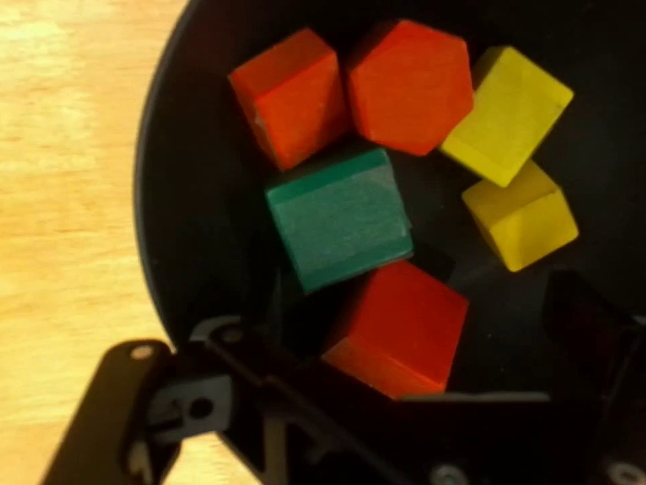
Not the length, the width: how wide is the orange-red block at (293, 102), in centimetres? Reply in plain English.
The orange-red block at (293, 102) has a width of 3.0 centimeters.
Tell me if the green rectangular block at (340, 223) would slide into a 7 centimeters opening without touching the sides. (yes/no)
yes
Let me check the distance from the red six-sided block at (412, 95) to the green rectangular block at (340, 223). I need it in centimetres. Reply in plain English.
The direct distance between the red six-sided block at (412, 95) and the green rectangular block at (340, 223) works out to 4.3 centimeters.
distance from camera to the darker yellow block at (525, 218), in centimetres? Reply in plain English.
From the lens, the darker yellow block at (525, 218) is about 16.9 centimeters away.
